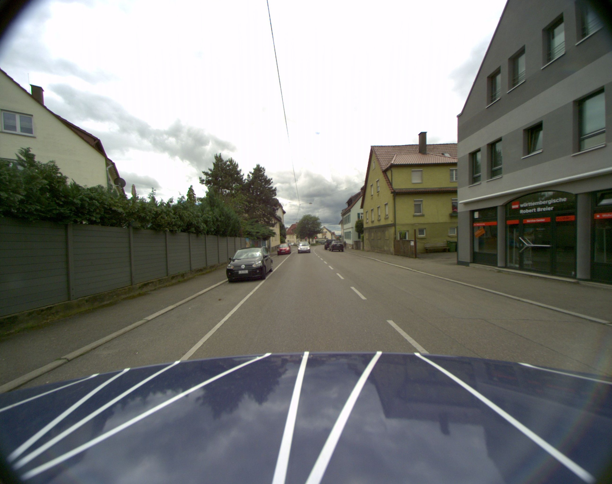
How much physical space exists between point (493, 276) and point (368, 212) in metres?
19.1

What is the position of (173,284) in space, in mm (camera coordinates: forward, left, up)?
(8844, 5491, -1638)

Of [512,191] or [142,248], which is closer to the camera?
[142,248]

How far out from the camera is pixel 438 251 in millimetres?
19698

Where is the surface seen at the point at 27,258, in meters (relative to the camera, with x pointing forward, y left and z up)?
(4.26, 5.54, -0.28)

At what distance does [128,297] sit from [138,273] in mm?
867

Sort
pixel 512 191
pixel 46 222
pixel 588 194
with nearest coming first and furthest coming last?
pixel 46 222 < pixel 588 194 < pixel 512 191

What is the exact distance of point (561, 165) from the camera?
7.02 meters

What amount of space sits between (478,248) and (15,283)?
15.9 meters

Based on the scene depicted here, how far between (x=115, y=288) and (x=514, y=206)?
14.5 metres

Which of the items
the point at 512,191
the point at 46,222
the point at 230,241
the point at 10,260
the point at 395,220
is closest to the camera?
the point at 10,260

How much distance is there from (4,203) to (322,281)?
26.5 ft

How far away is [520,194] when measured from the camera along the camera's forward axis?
8119 millimetres

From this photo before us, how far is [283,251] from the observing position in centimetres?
2845

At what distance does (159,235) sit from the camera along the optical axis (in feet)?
26.9

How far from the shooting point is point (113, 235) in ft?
20.4

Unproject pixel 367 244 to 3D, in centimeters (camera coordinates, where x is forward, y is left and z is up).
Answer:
(2808, -793, -8)

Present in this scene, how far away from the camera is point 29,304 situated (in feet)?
14.0

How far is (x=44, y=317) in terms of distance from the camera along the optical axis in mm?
4445

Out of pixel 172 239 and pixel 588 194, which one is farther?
pixel 172 239

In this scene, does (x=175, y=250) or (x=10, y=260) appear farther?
(x=175, y=250)

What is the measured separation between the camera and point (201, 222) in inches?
443

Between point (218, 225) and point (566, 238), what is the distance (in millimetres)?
18262
